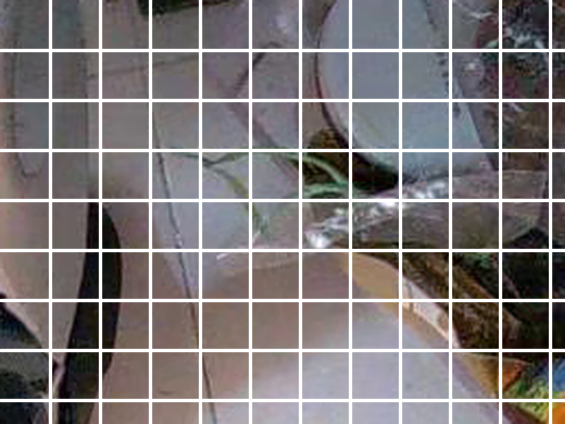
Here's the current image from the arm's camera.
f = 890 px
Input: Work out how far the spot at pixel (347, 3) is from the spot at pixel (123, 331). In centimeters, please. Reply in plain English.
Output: Best guess: 30.3 centimeters.
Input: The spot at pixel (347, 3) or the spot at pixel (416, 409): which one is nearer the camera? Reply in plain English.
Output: The nearer one is the spot at pixel (347, 3).
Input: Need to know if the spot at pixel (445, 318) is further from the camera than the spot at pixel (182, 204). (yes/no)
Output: no
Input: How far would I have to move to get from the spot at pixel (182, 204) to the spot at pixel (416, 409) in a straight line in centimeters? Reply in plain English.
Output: It's about 19.5 centimeters.
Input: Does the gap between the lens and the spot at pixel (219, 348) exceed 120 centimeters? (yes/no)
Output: no
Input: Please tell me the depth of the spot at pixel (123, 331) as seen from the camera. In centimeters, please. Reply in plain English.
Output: That's 55.0 centimeters.
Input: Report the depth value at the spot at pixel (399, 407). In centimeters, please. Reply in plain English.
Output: It's about 54.3 centimeters away.
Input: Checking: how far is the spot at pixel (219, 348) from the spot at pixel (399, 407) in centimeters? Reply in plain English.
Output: It's about 11.8 centimeters.
